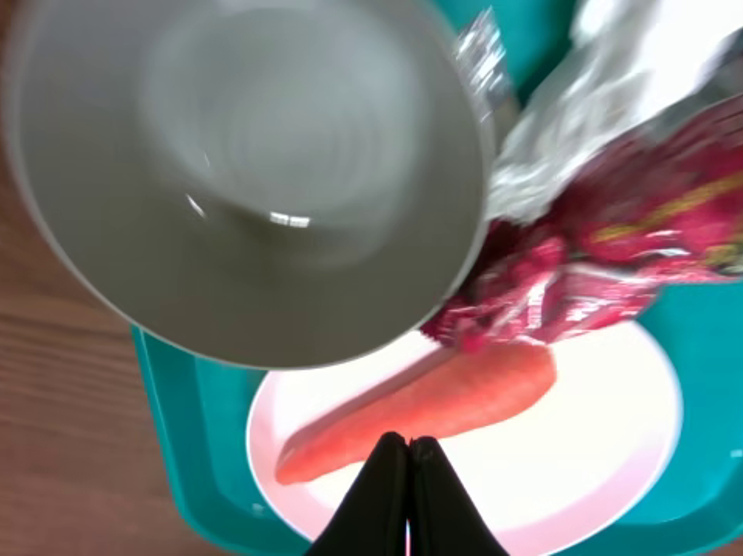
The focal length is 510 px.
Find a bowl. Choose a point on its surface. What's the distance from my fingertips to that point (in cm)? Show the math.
Where the fingertips would meet: at (404, 456), depth ≈ 9.5 cm
Bowl: at (247, 137), depth ≈ 16.0 cm
Ahead = object depth - fingertip depth = 16.0 - 9.5 = 6.5 cm
Right of the fingertips ≈ -5.1 cm
Down from the fingertips ≈ -7.9 cm
Distance = sqrt(ahead^2 + right^2 + down^2) = sqrt(6.5^2 + (-5.1)^2 + (-7.9)^2) = 11.4 cm
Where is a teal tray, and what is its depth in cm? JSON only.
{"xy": [729, 330], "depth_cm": 21.7}
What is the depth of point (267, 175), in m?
0.168
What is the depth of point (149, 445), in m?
0.247
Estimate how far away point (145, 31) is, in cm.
13.9
